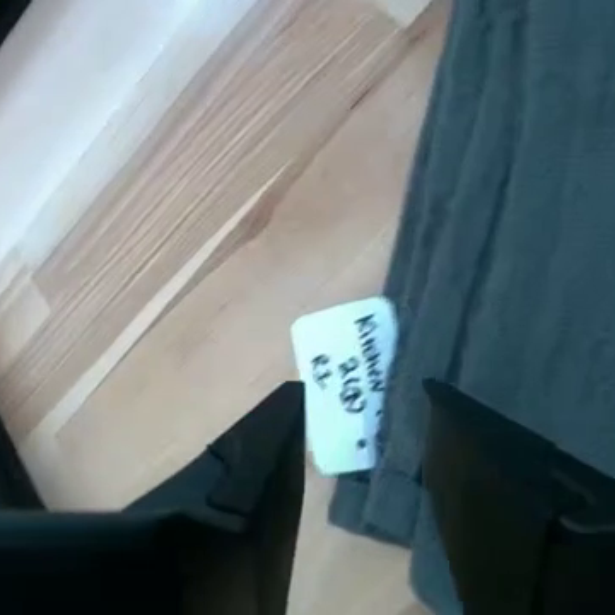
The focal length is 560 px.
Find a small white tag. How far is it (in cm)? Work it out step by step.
Position in the image: (345, 385)
Endpoints: (340, 305), (366, 470)
Apparent size = √((366 - 340)² + (470 - 305)²) = 167 px
Real size ≈ 5.2 cm
Distance = focal length · real size / apparent size = 560 · 5.2 / 167 = 17.4 cm
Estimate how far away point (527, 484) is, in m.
0.07
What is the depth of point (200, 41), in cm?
22.9
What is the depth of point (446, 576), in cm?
15.1
